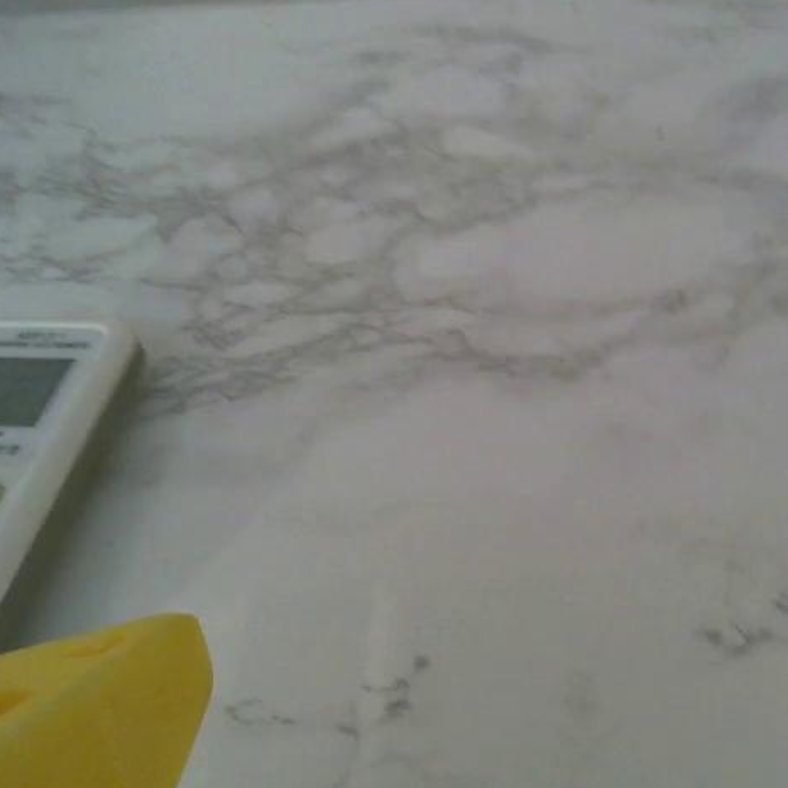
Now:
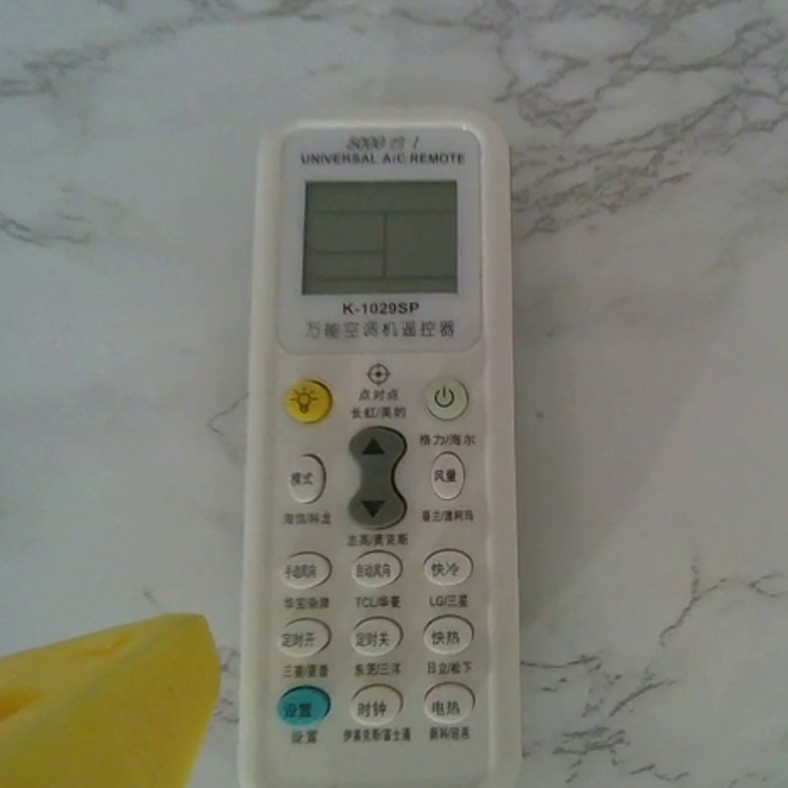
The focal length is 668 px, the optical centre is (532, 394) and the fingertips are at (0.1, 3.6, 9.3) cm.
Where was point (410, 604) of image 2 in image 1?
out of view
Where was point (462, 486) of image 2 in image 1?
out of view
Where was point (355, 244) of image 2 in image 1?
out of view
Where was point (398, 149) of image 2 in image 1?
[47, 339]
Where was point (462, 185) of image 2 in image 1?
[78, 361]
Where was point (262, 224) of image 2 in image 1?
out of view
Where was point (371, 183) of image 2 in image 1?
[18, 358]
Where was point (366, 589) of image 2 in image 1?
out of view
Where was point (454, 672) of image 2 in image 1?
out of view
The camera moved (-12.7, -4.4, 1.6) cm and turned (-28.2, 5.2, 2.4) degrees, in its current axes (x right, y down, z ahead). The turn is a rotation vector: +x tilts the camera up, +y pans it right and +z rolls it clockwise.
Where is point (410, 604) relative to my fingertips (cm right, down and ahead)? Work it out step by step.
Same point in image 1: out of view, so can't triangulate
Depth by eye ≈ 11.7 cm
Right of the camera = (x - centre x) · depth / focal length = (410 - 532) · 11.7 / 668 = -2.1 cm
Down from the camera = (y - centre y) · depth / focal length = (604 - 394) · 11.7 / 668 = 3.7 cm
From the fingertips = (right, down, depth) - fingertips = (-2.1, 3.7, 11.7) - (0.1, 3.6, 9.3) = (-2.2, 0.1, 2.4) cm
If I closed now, would that point be between the fingertips? no
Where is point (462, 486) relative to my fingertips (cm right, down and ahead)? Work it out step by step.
Same point in image 1: out of view, so can't triangulate
Depth by eye ≈ 11.9 cm
Right of the camera = (x - centre x) · depth / focal length = (462 - 532) · 11.9 / 668 = -1.2 cm
Down from the camera = (y - centre y) · depth / focal length = (486 - 394) · 11.9 / 668 = 1.6 cm
From the fingertips = (right, down, depth) - fingertips = (-1.2, 1.6, 11.9) - (0.1, 3.6, 9.3) = (-1.3, -2.0, 2.6) cm
If I closed now, would that point be between the fingertips? no
